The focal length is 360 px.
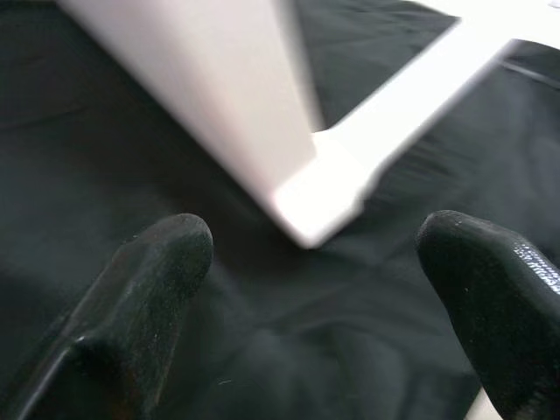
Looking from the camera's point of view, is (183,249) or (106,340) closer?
(106,340)

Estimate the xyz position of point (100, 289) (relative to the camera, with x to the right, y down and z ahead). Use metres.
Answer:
(-0.033, 0.014, 0.061)

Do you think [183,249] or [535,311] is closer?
[535,311]

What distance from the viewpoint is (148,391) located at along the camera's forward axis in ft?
0.220

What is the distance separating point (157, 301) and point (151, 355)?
0.010m

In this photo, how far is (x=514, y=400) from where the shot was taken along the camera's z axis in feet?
0.207

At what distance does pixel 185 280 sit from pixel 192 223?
0.015 metres

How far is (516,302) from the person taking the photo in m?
0.062

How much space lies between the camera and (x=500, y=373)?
0.067 meters

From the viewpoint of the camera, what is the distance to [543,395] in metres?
0.058

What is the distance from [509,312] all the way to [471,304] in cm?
1.2

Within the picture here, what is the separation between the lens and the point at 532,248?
0.220 ft

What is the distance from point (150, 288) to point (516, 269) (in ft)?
0.221

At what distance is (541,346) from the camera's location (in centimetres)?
5.8

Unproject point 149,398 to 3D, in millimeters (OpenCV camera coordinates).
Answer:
(-27, 38, 68)

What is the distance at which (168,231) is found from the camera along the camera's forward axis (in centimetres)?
8.0

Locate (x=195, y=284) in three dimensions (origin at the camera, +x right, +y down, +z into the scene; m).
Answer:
(-0.024, 0.021, 0.094)

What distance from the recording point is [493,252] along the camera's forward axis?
7.0 cm
